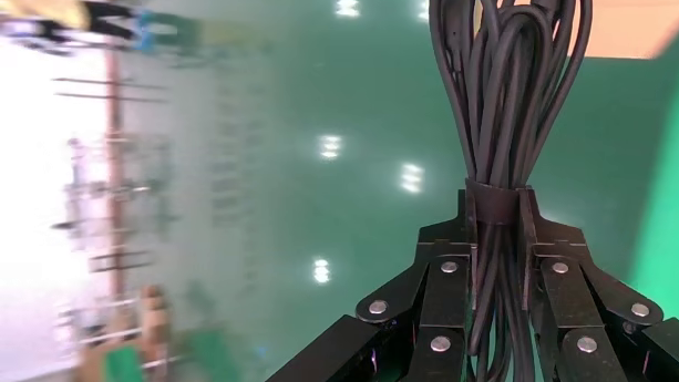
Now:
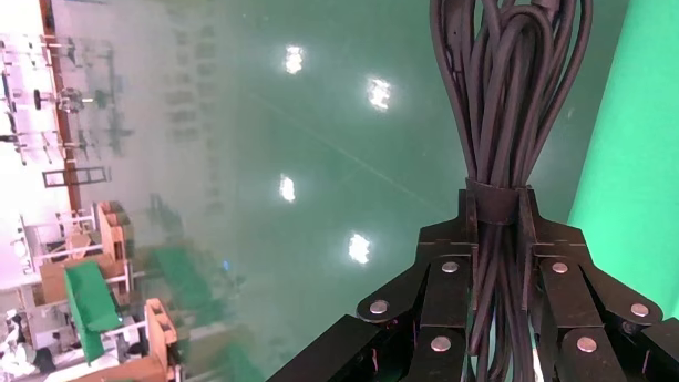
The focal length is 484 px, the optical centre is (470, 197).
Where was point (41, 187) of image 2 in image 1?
[88, 272]
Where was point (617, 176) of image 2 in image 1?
[661, 287]
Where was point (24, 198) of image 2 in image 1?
[71, 283]
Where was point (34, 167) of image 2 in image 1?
[84, 253]
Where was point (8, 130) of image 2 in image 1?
[65, 218]
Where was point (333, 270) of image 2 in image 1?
hidden
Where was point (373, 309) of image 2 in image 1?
on the gripper
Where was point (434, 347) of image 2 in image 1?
on the gripper
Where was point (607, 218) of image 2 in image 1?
hidden
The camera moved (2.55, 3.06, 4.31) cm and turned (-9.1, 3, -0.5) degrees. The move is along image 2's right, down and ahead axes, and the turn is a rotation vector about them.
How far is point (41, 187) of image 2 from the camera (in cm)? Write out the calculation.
In image 1: (88, 272)
Lens distortion: small
Corrected for the turn = (88, 272) rotated by (9.1, -3, 0.5) degrees = (50, 193)
Shift in x = 50 - 41 = 9 px, too small to triangulate
Estimated depth ~ 320.0 cm
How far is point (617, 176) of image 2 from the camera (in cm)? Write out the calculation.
In image 1: (661, 287)
Lens distortion: small
Corrected for the turn = (661, 287) rotated by (9.1, -3, 0.5) degrees = (629, 210)
Shift in y = 210 - 176 = 34 px
Pixels from centre = 210 - 197 = 13 px
Depth = (focal length * move down - pixels from centre * move ahead) / shift = (484 * 3.06 - 13 * 4.31) / 34 = (1481.04 - 56.03) / 34 = 1425.01 / 34 = 41.9 cm
